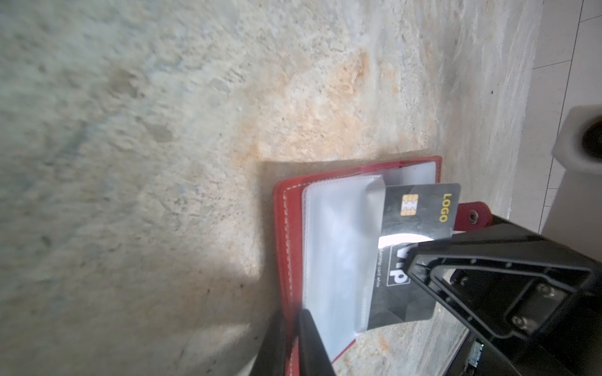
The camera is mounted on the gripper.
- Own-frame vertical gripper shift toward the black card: up
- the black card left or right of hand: right
